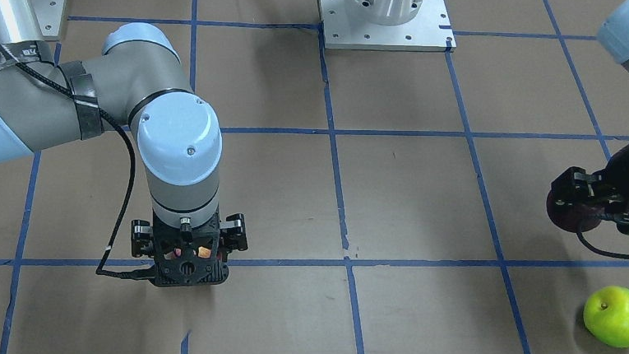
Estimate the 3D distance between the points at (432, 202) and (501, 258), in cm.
13.1
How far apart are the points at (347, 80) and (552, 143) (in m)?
0.368
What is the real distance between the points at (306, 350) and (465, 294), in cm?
25.9
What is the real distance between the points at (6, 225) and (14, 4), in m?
0.420
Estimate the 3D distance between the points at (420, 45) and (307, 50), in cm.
21.8
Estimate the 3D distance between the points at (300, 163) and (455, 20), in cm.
47.1
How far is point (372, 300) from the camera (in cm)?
83.6
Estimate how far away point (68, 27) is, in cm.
106.9
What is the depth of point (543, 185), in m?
0.942
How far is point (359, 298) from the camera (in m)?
0.834
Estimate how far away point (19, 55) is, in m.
0.547
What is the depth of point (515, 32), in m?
1.120
